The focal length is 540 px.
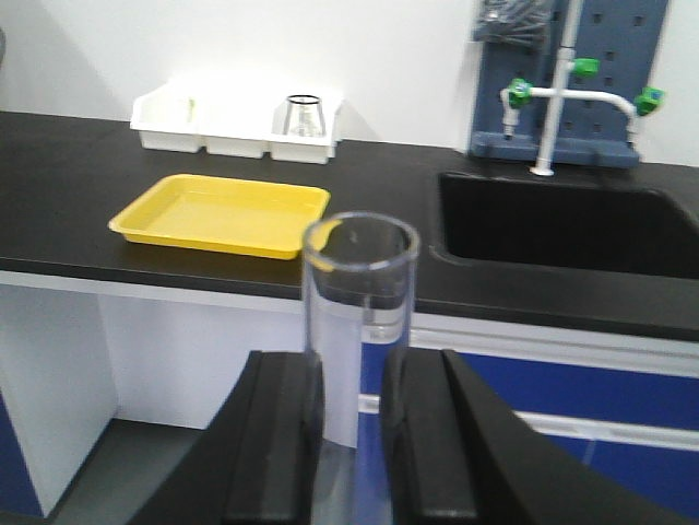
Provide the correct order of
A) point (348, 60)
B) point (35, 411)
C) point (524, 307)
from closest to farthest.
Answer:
point (524, 307), point (35, 411), point (348, 60)

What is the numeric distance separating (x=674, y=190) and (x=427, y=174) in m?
0.546

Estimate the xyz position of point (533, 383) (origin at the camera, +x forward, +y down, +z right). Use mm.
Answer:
(856, 219, 292)

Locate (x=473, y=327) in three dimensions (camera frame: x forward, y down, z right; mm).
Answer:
(807, 124, 186)

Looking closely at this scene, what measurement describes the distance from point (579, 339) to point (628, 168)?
69.9cm

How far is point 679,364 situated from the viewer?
0.814 m

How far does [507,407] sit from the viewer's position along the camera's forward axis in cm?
9.5

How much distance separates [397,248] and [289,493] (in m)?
0.050

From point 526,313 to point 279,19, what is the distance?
956mm

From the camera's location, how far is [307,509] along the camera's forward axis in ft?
0.273

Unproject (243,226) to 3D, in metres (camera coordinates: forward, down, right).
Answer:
(0.962, -0.032, -0.188)

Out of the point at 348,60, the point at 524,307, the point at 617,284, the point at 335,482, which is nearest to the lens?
the point at 335,482

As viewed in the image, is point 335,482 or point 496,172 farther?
point 496,172

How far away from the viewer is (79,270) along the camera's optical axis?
0.821 metres

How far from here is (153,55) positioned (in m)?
1.402

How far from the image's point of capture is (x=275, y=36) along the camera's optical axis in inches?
53.07

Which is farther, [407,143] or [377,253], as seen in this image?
[407,143]

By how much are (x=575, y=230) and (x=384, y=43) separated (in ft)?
2.093

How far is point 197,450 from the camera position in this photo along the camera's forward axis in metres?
0.086

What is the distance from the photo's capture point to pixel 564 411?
0.876m

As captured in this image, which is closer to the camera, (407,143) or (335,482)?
(335,482)

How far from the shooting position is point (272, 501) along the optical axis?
0.247ft

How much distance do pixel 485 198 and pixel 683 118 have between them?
55.0 centimetres
